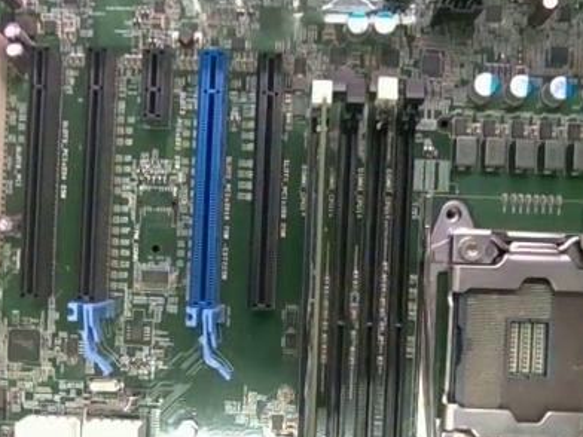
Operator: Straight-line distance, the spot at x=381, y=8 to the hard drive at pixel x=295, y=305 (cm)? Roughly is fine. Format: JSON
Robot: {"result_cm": null}
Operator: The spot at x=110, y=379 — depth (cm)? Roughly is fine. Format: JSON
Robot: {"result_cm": 21}
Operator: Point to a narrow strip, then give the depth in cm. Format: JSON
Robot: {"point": [316, 281], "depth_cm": 20}
